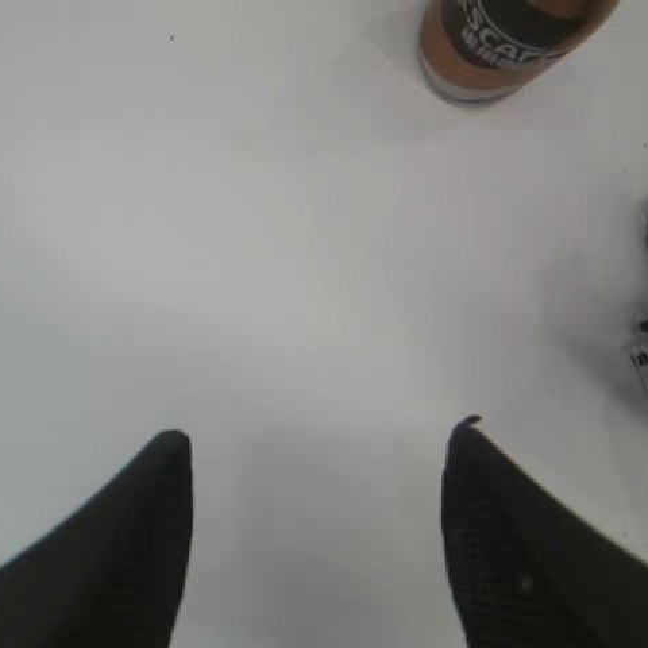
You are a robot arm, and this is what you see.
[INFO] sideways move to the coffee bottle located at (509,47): 74 mm to the right
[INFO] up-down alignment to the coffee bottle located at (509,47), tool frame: 72 mm up
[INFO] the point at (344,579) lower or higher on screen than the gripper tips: lower
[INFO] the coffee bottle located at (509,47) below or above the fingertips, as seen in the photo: above
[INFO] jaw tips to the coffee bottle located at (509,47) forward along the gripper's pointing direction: 172 mm
